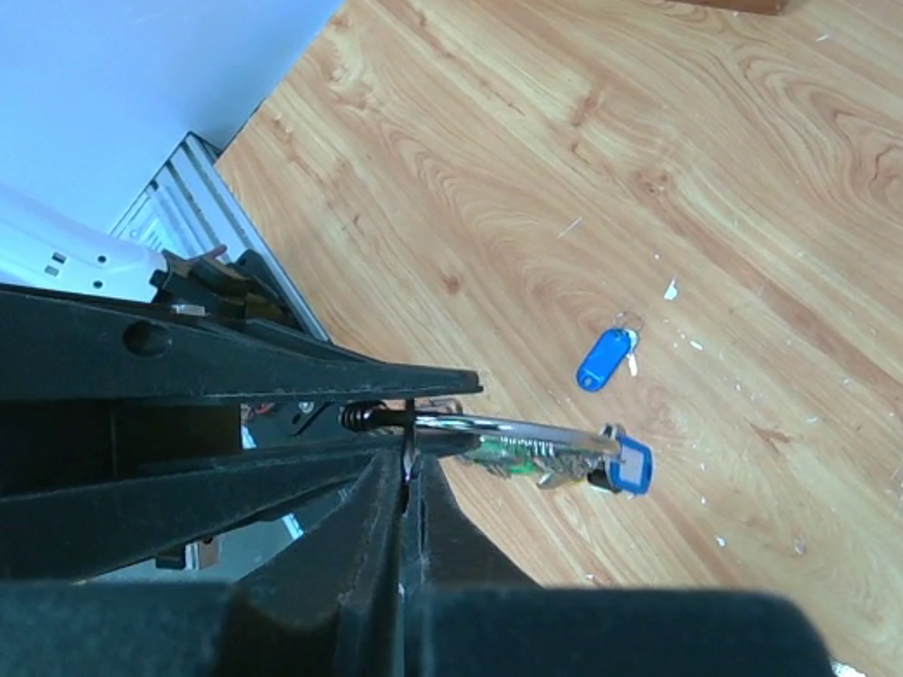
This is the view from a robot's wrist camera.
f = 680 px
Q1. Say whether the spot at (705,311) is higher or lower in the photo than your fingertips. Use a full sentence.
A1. The spot at (705,311) is higher in the photo.

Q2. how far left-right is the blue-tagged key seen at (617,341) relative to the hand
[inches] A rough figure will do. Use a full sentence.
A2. To be in line with the blue-tagged key seen at (617,341), the fingertips should slide 5 in right.

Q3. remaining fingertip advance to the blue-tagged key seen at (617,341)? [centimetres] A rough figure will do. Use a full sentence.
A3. The fingertips would draw level with the blue-tagged key seen at (617,341) after a forward move of 24 cm.

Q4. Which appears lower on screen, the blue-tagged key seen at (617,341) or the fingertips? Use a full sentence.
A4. The fingertips are lower in the camera image.

